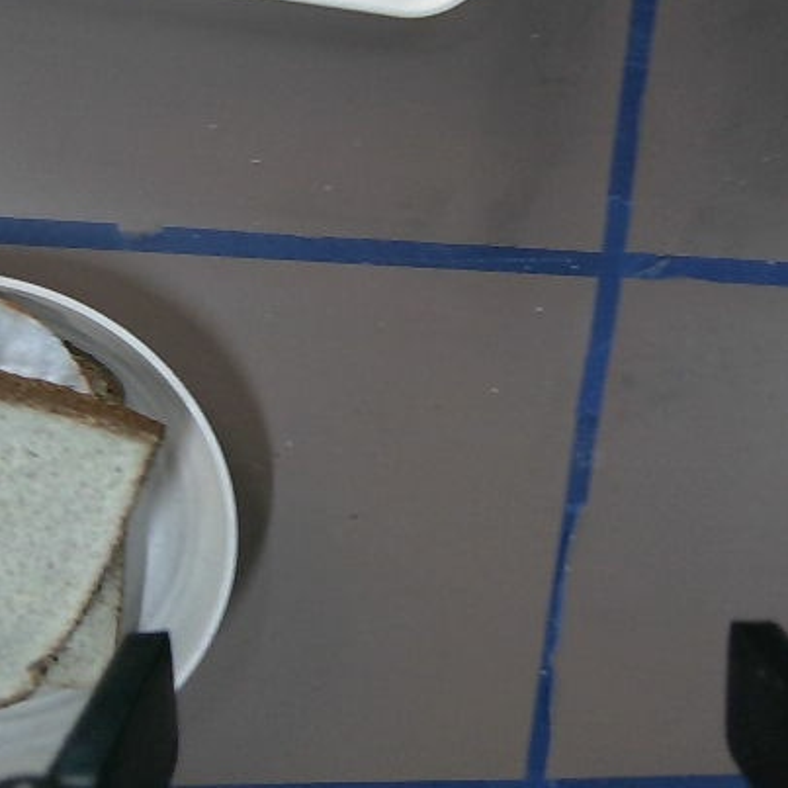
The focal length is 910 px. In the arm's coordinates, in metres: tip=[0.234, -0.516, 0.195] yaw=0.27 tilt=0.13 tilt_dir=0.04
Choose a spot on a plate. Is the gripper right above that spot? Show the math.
Plate: at (184, 534)
Where the gripper would land: (346, 397)
Offset right in the picture ≈ -0.064 m
Offset up in the picture ≈ -0.051 m
Picture right, in the arm's axes = (cos(yaw), sin(yaw)) = (cos(0.27), sin(0.27)) = (0.964, 0.267)
Picture up, in the arm's axes = (-sin(yaw), cos(yaw)) = (-0.267, 0.964)
Move = offset right * picture right + offset up * picture up = -0.064 * (0.964, 0.267) + (-0.051) * (-0.267, 0.964) = (-0.048, -0.066) m
Target = tip + move = (0.234, -0.516) + (-0.048, -0.066) = (0.186, -0.582) m
Length of the move = sqrt((-0.048)^2 + (-0.066)^2) = 0.082 m
Lined up (within 0.02 m)? 0.082 >= 0.02, so no
